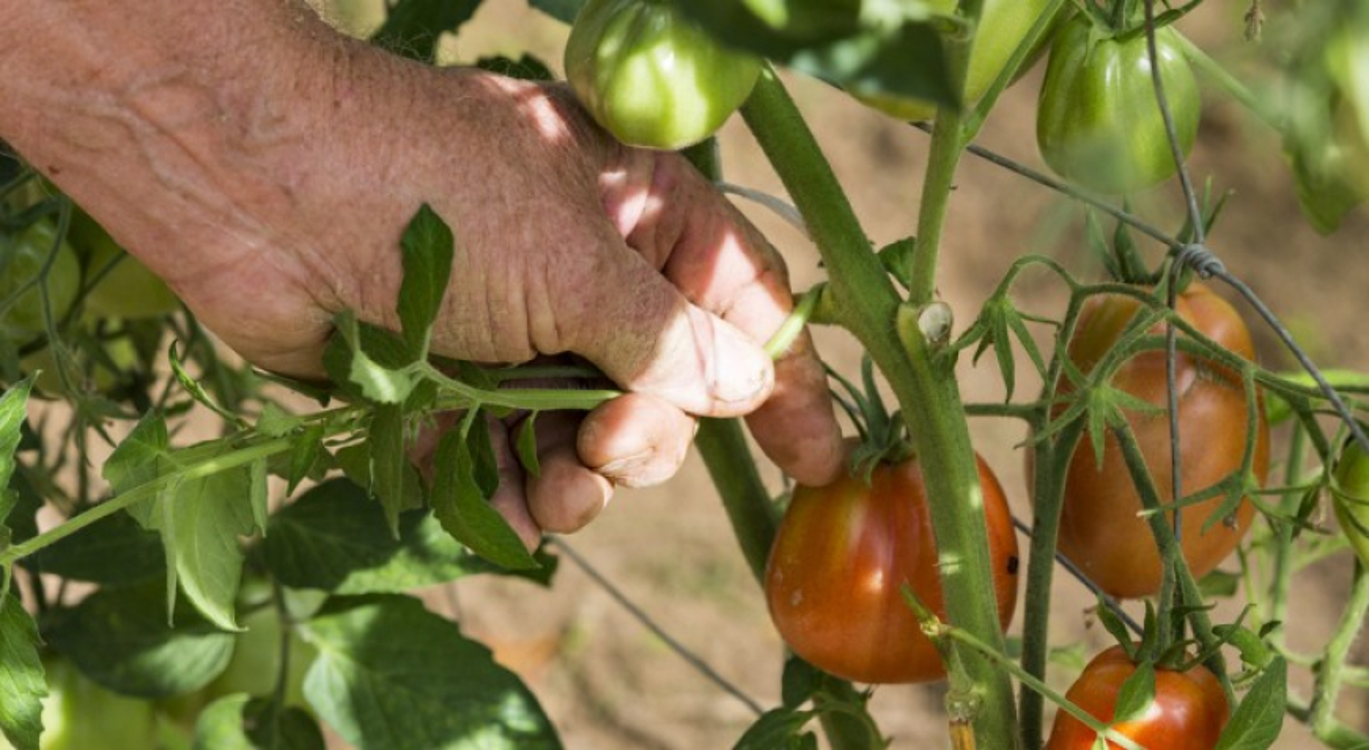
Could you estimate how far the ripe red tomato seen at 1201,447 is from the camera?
Along the camera's viewing axis, the ripe red tomato seen at 1201,447 is 676mm out.

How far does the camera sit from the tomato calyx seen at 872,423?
The distance from the camera to the tomato calyx seen at 872,423 is 688mm.

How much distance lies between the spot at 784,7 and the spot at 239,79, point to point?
In the real scene, the spot at 784,7 and the spot at 239,79 are separated by 226mm, point to point.

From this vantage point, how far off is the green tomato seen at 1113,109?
The distance between the lens and the green tomato seen at 1113,109 is 628mm.

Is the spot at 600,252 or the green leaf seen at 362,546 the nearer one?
Between the spot at 600,252 and the green leaf seen at 362,546, the one more in the foreground is the spot at 600,252.

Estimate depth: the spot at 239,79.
The camera is separated from the spot at 239,79 by 635mm.

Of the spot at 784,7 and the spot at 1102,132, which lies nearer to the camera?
Of the spot at 784,7 and the spot at 1102,132, the camera is closer to the spot at 784,7.

